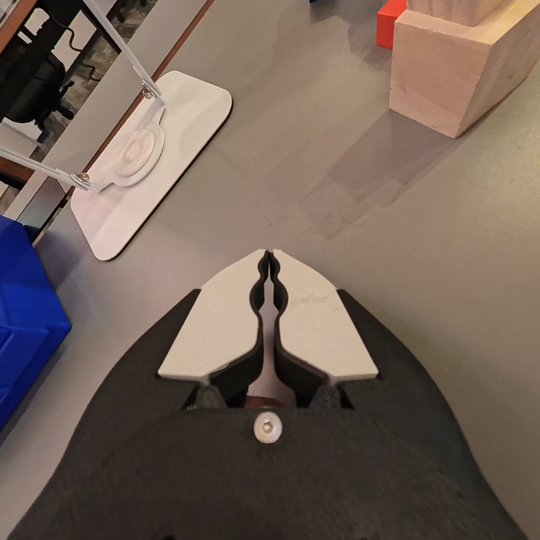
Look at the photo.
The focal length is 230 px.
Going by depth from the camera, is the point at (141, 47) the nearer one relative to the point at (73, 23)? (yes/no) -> Yes.
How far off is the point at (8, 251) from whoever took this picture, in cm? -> 27.4
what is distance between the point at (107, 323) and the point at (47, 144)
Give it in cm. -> 387.1
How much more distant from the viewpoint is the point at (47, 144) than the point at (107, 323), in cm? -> 249.8
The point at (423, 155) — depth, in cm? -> 14.2
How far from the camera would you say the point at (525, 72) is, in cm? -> 12.5
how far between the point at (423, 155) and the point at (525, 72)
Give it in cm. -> 6.1
